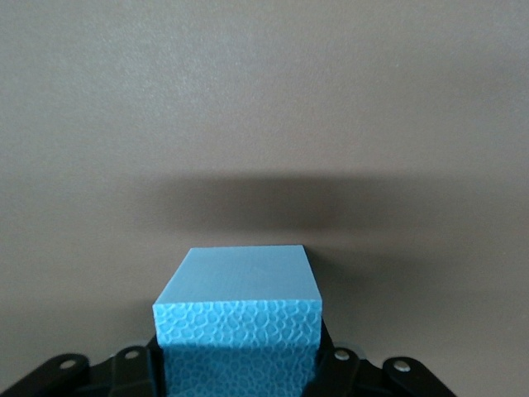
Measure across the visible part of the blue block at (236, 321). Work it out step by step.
Real span ≈ 5.8 cm
Opposite edges: (154, 321), (320, 321)
Apparent span = 320 − 154 = 166 px
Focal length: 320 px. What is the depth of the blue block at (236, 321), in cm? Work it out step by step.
Distance from the camera = focal length × real span / apparent span = 320 × 5.8 / 166 = 11.2 cm
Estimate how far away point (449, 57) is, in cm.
15.3
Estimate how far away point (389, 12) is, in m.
0.146
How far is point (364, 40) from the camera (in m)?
0.148
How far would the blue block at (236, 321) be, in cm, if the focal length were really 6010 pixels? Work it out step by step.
Distance from the camera = focal length × real span / apparent span = 6010 × 5.8 / 166 = 210.0 cm
